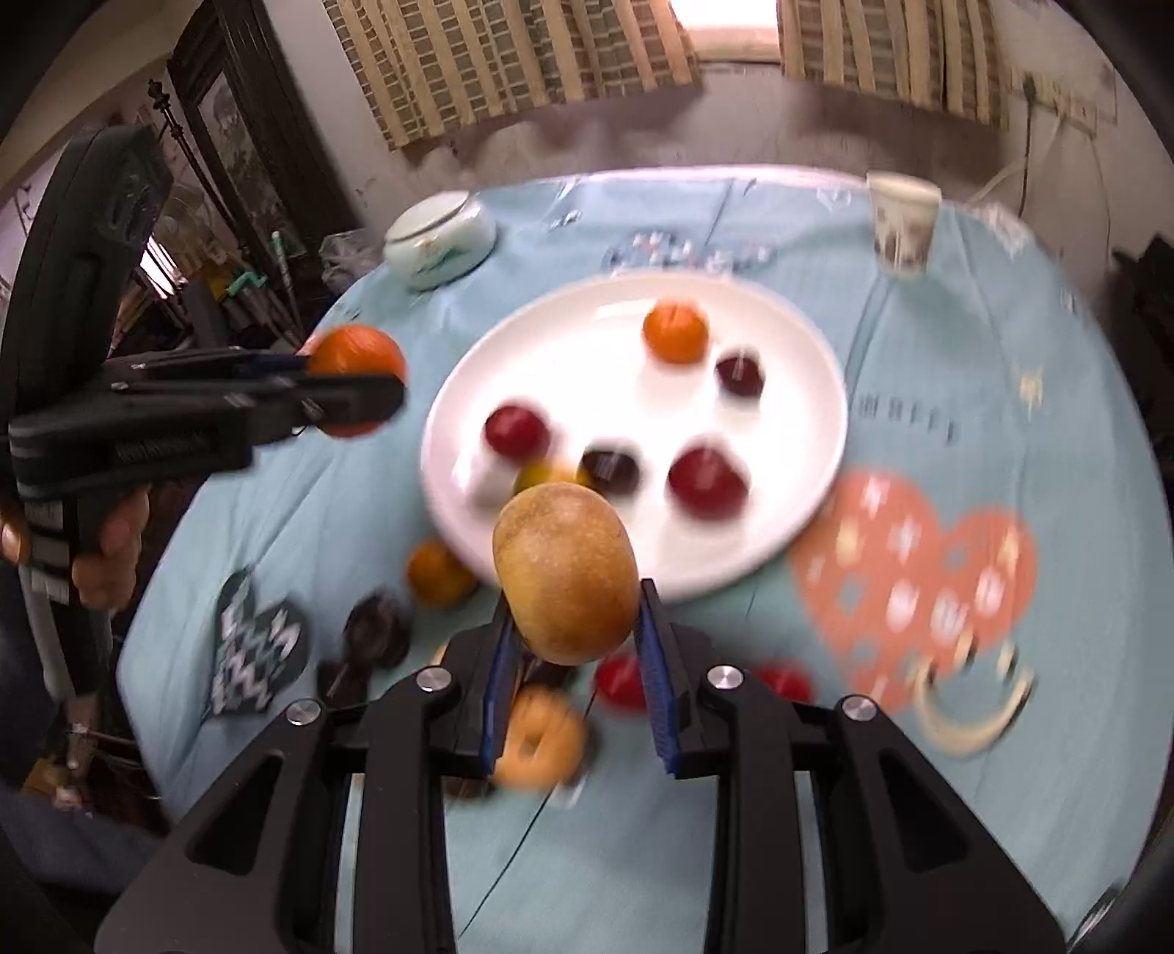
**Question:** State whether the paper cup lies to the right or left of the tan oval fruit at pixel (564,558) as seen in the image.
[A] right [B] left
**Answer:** A

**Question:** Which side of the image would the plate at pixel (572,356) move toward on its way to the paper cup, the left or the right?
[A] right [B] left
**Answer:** A

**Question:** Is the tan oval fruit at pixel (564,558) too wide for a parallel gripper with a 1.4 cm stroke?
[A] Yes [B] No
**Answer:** A

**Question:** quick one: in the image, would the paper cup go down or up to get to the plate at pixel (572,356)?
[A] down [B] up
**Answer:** A

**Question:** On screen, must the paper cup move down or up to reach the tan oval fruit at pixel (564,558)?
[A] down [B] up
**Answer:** A

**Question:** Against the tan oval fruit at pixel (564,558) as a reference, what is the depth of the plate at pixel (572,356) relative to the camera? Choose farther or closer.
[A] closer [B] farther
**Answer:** B

